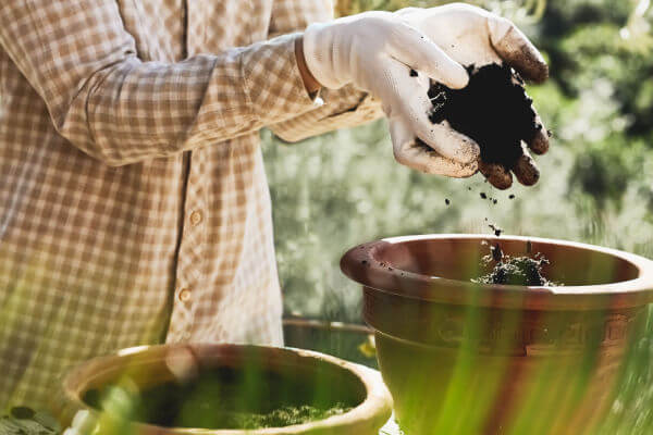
- camera depth of the soil-stained glove seen at 395,84: 101.3 cm
